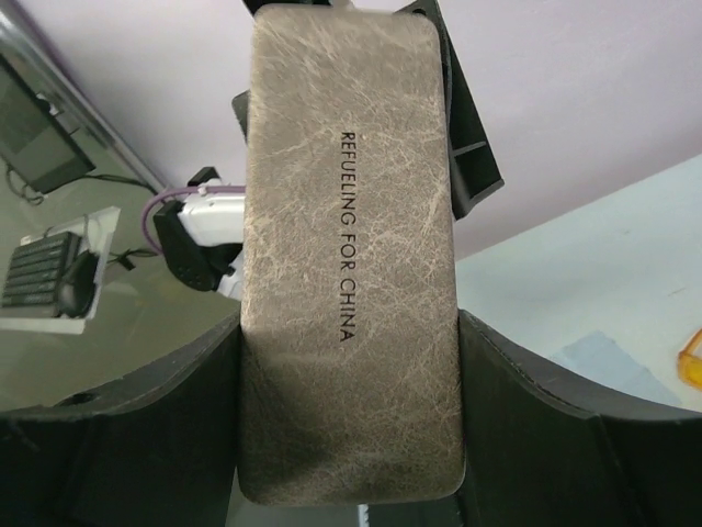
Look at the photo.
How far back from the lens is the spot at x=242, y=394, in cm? 11.8 cm, roughly.
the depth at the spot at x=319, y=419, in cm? The depth is 11.8 cm.
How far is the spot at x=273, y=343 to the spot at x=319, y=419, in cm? 2.5 cm
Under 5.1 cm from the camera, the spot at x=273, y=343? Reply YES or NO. NO.
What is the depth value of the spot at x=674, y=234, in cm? Estimated at 63.0 cm.
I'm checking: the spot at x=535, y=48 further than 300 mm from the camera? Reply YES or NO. YES.
